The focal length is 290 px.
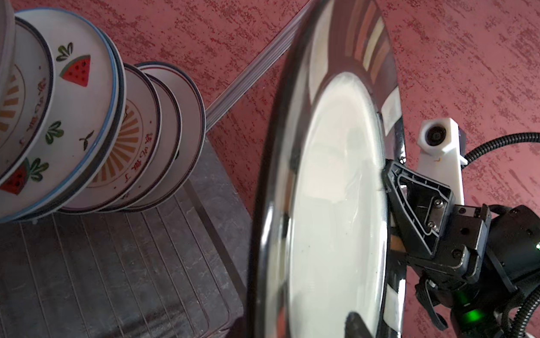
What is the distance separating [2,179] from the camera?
0.783 feet

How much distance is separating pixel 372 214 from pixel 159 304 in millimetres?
341

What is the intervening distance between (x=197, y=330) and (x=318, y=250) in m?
0.379

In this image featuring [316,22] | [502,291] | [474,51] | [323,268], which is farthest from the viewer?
[474,51]

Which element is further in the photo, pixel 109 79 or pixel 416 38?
pixel 416 38

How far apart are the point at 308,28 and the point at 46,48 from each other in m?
0.282

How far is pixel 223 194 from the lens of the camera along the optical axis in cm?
71.5

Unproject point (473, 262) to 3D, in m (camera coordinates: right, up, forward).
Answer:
(0.161, -0.068, 0.215)

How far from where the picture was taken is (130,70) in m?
0.379

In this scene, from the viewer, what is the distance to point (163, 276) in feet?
1.470

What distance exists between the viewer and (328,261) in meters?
0.136

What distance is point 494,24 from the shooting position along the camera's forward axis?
1.925 feet

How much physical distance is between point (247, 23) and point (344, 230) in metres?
0.674

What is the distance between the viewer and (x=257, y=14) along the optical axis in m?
0.710

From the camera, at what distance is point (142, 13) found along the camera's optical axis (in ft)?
1.851

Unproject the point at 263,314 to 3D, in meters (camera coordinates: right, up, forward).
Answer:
(-0.001, -0.030, 0.065)

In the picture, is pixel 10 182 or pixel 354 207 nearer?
pixel 354 207

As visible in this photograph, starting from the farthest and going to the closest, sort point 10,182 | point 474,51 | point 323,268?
1. point 474,51
2. point 10,182
3. point 323,268

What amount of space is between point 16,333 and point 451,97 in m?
0.779

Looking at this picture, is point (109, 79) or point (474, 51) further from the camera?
point (474, 51)

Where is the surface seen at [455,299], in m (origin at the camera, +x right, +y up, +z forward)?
(0.179, -0.117, 0.263)

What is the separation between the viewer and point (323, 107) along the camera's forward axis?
0.382 ft

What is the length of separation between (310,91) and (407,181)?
17.4cm
